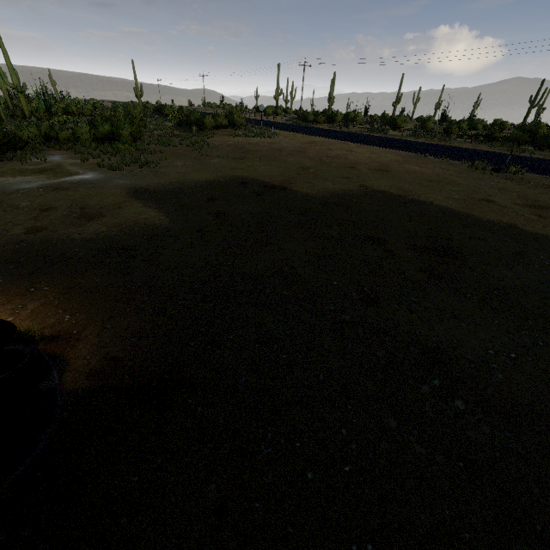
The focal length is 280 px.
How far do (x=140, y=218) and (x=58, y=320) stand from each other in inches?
181

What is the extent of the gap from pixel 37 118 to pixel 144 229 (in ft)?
136

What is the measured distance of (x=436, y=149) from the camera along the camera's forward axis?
22.8 meters

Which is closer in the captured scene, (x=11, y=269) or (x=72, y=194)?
(x=11, y=269)

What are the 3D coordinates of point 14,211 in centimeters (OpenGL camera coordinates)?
(-808, 196, -852)

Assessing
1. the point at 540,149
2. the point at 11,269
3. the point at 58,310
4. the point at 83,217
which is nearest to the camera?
the point at 58,310

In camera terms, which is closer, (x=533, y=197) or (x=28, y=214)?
(x=28, y=214)

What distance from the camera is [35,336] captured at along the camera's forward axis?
3848mm

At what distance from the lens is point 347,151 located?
20625 millimetres

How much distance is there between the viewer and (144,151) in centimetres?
1909

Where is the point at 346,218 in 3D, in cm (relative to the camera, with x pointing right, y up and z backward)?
(232, 182, -888)

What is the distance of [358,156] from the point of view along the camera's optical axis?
1883cm

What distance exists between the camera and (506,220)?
30.4ft

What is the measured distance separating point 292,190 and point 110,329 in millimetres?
9190

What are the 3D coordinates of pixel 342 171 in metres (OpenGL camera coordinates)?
(3.68, 5.65, -15.01)

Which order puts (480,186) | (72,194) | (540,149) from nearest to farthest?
(72,194) < (480,186) < (540,149)

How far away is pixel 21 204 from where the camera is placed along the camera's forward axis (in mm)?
9055

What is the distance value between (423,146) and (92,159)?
998 inches

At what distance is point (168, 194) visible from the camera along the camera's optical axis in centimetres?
1042

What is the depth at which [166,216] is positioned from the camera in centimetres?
832

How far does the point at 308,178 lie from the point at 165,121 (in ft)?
109

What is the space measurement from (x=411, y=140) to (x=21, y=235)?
106 ft

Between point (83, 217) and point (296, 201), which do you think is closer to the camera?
point (83, 217)
